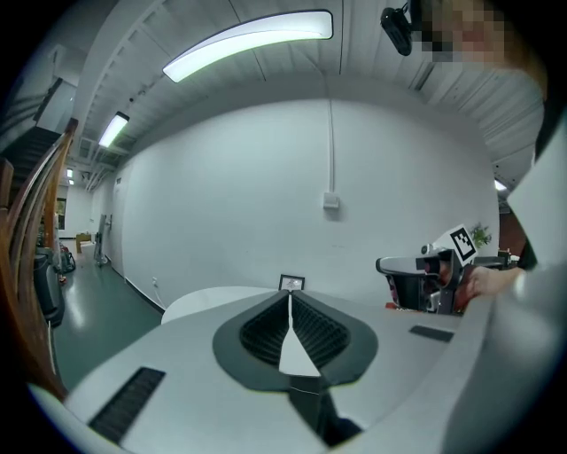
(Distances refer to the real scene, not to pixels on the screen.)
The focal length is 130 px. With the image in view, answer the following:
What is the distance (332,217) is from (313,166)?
0.35 m

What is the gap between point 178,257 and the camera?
1017mm

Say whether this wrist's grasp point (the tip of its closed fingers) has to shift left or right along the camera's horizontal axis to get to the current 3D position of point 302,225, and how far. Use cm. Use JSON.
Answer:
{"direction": "right", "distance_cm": 9.5}

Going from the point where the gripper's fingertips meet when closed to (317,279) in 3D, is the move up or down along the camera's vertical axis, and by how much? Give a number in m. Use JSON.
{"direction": "down", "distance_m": 0.277}

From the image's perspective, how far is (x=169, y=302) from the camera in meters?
1.04

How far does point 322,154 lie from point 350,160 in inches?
7.19

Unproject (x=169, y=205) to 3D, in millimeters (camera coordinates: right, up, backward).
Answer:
(-1144, 207, -1069)

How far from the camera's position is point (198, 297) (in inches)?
22.99

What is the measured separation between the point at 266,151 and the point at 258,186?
0.896 ft

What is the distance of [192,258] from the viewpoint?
978mm

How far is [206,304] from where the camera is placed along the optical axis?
21.42 inches

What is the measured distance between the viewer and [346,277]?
0.74 metres

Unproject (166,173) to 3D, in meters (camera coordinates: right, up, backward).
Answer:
(-1.286, 0.574, -1.113)

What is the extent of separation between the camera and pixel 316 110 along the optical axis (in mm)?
817

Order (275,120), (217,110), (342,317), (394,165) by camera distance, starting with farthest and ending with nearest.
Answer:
1. (217,110)
2. (275,120)
3. (394,165)
4. (342,317)

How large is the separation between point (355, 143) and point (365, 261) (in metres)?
0.77

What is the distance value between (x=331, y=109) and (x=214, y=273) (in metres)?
1.54

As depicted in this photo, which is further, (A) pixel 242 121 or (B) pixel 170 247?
(B) pixel 170 247

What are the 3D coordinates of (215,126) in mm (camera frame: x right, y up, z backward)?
(-658, 940, -1001)

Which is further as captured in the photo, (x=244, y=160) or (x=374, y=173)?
(x=244, y=160)

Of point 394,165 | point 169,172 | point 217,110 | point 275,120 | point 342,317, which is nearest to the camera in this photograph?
point 342,317

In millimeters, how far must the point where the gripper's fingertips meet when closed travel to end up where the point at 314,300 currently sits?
23

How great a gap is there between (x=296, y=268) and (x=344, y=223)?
0.40 meters

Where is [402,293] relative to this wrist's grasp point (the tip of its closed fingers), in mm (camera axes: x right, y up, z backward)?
(198, -66, -66)

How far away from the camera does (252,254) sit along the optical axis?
2.853ft

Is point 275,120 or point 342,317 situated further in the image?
point 275,120

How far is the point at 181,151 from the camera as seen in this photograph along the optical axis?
1.08m
